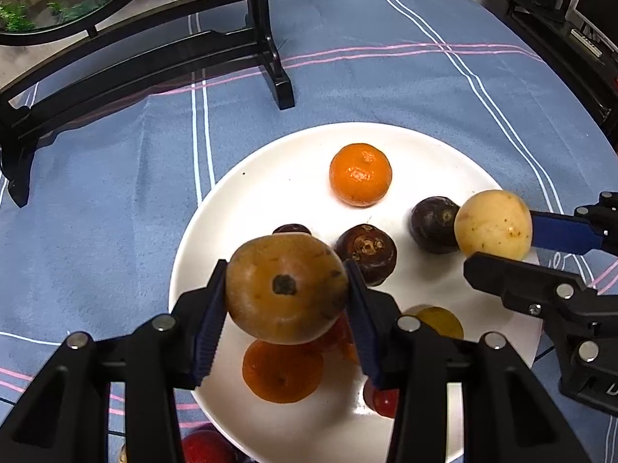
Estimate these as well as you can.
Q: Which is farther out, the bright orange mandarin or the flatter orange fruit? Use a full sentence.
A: As for the bright orange mandarin and the flatter orange fruit, the farther away is the bright orange mandarin.
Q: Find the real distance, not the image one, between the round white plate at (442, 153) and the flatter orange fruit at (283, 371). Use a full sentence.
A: distance from the round white plate to the flatter orange fruit is roughly 0.193 m
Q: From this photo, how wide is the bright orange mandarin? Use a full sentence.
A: To grasp the bright orange mandarin, the gripper must open about 0.045 m.
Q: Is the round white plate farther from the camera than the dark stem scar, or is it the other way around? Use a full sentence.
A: Checking the round white plate against the dark stem scar, the farther from the camera turns out to be the round white plate.
